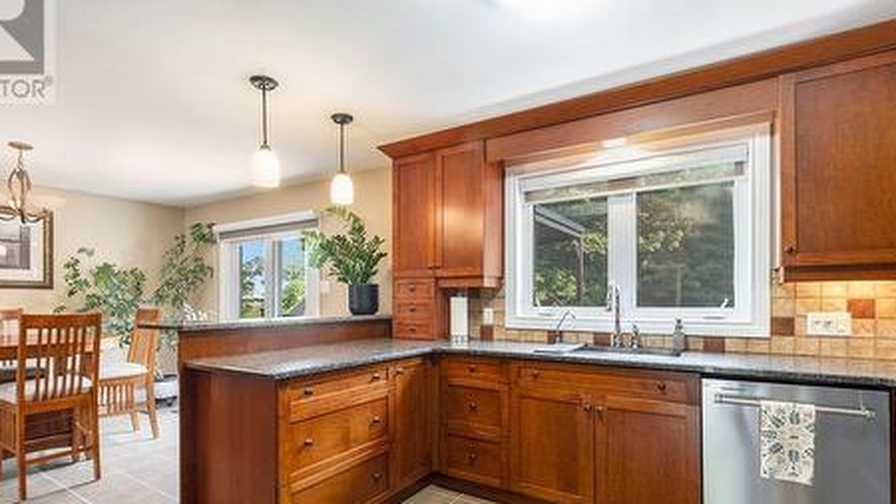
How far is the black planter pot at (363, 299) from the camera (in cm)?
345.7
